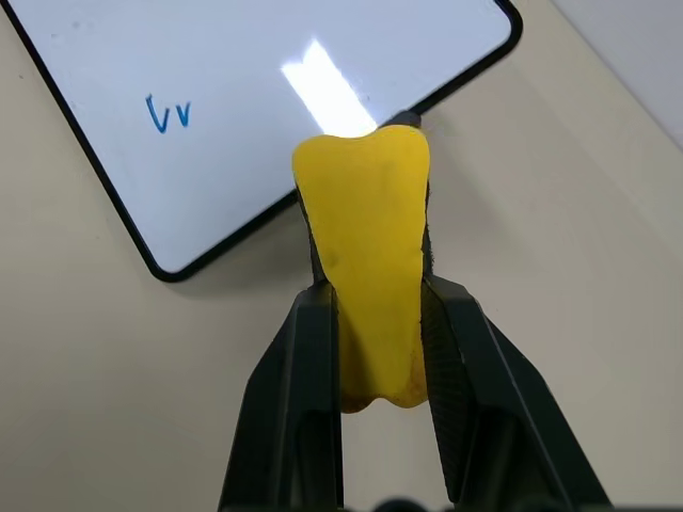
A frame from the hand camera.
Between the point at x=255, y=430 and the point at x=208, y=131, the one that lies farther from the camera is the point at x=208, y=131.
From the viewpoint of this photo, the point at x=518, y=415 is 2.4 in away.
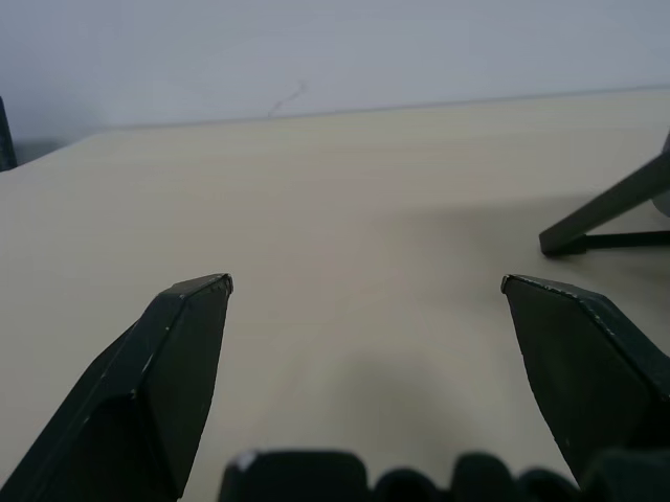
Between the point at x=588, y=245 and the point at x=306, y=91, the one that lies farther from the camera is the point at x=306, y=91.
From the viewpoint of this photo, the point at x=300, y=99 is 22.2 in away.
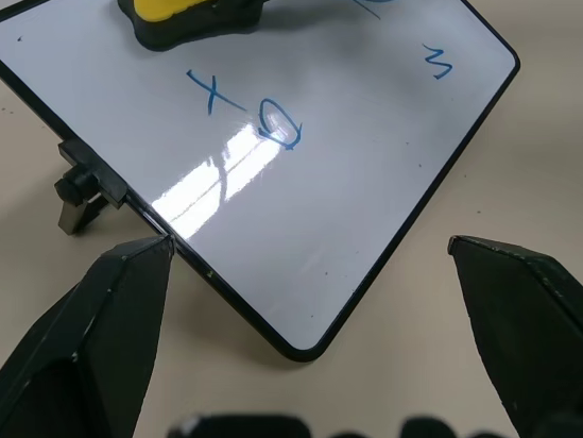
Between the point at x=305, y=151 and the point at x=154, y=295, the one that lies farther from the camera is the point at x=305, y=151.
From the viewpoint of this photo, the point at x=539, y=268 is 2.9 in away.
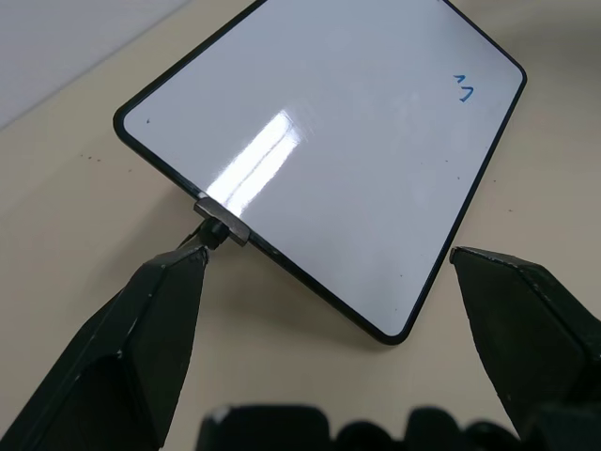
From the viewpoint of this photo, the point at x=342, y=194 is 9.0 in away.
